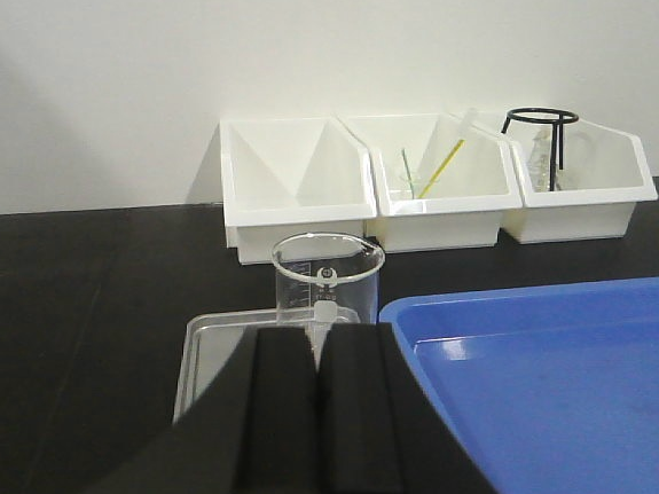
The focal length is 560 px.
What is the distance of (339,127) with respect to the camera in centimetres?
69.9

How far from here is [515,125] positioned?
2.325 ft

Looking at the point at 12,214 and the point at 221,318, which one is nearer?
the point at 221,318

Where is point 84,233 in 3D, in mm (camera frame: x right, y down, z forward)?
(-292, -16, 667)

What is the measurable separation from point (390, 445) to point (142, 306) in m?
0.467

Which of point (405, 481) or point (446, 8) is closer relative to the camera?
point (405, 481)

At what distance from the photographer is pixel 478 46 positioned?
2.503ft

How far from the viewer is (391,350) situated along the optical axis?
0.114m

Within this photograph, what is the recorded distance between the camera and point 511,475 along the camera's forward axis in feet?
1.115

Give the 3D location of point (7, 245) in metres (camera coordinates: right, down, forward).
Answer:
(-0.363, -0.001, 0.633)

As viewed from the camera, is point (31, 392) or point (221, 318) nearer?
point (31, 392)

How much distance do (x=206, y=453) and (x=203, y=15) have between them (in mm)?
692

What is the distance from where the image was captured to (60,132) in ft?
2.297

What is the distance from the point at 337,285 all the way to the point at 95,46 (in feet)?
1.651

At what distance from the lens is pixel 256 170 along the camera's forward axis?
0.753 m

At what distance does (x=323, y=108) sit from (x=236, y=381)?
27.06 inches

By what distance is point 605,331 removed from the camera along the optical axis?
47.9cm

